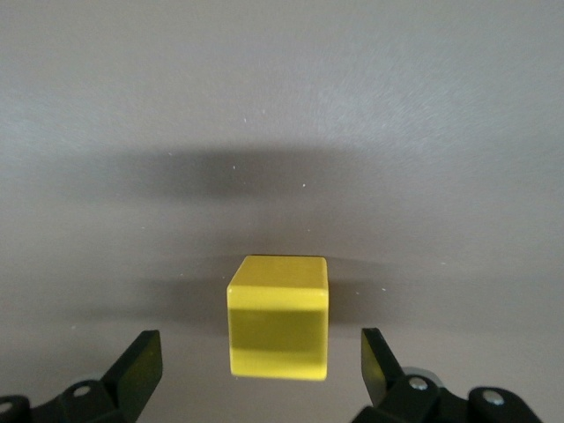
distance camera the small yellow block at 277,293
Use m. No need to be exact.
I'd estimate 0.17 m.
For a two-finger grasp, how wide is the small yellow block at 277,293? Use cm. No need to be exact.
roughly 5 cm
